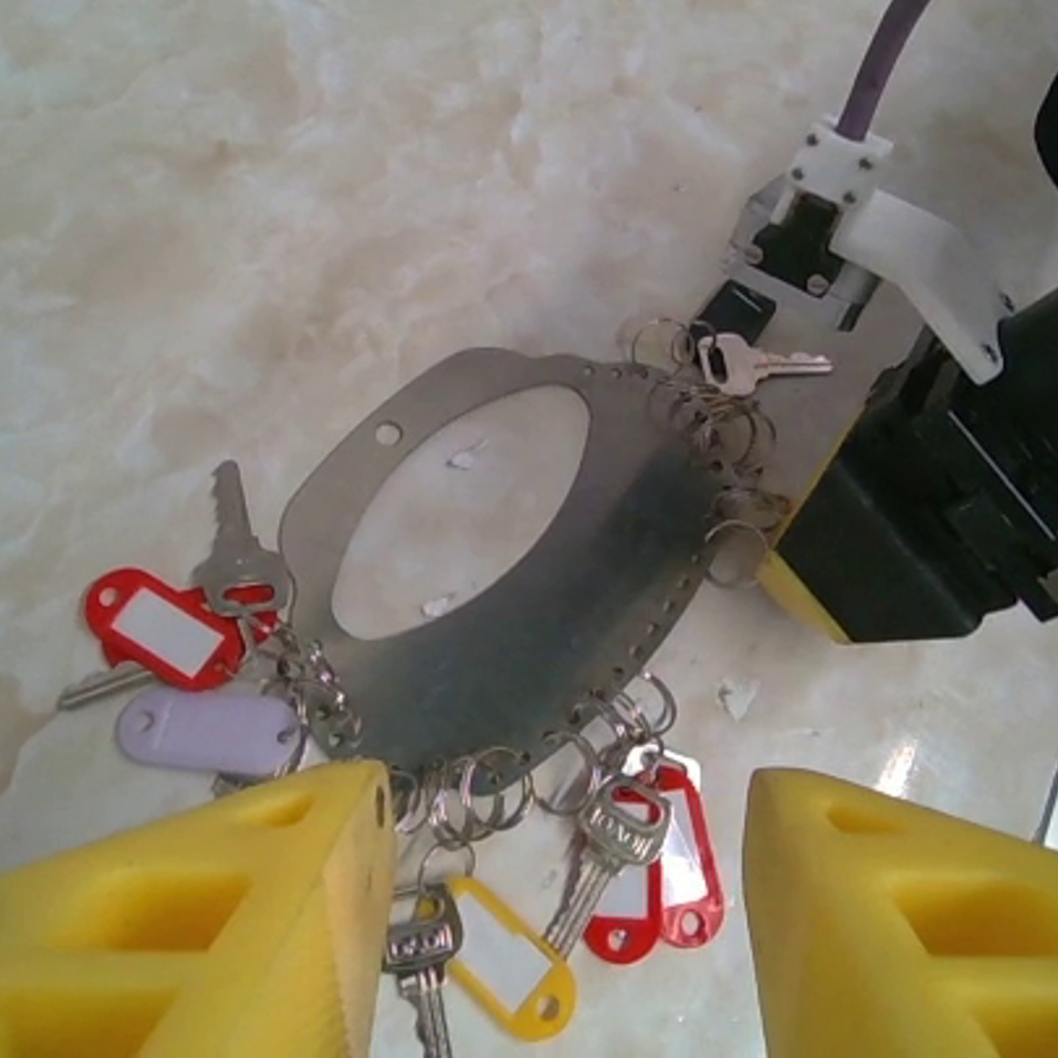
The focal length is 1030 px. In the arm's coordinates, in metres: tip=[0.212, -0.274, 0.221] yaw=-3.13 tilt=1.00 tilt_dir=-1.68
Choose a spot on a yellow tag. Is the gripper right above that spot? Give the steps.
Yellow tag: pixel (508, 967)
Where the gripper would land: (414, 964)
Offset right in the picture ≈ 0.025 m
Offset up in the picture ≈ 0.000 m
Picture right, in the arm's axes = (cos(yaw), sin(yaw)) = (cos(-3.13), sin(-3.13)) = (-1.000, -0.012)
Picture up, in the arm's axes = (-sin(yaw), cos(yaw)) = (0.012, -1.000)
Move = offset right × picture right + offset up × picture up = 0.025 × (-1.000, -0.012) + 0.000 × (0.012, -1.000) = (-0.025, 0.000) m
Goal = tip + move = (0.212, -0.274) + (-0.025, 0.000) = (0.187, -0.274) m
Length of the move = √((-0.025)² + 0.000²) = 0.025 m
Lined up (within 0.02 m)? 0.025 ≥ 0.02, so no
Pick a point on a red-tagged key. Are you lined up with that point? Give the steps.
Red-tagged key: pixel (152, 625)
Where the gripper would land: (414, 964)
Offset right in the picture ≈ -0.083 m
Offset up in the picture ≈ 0.086 m
Picture right, in the arm's axes = (cos(yaw), sin(yaw)) = (cos(-3.13), sin(-3.13)) = (-1.000, -0.012)
Picture up, in the arm's axes = (-sin(yaw), cos(yaw)) = (0.012, -1.000)
Move = offset right × picture right + offset up × picture up = -0.083 × (-1.000, -0.012) + 0.086 × (0.012, -1.000) = (0.084, -0.085) m
Goal = tip + move = (0.212, -0.274) + (0.084, -0.085) = (0.296, -0.359) m
Length of the move = √(0.084² + (-0.085)²) = 0.120 m
Lined up (within 0.02 m)? 0.120 ≥ 0.02, so no
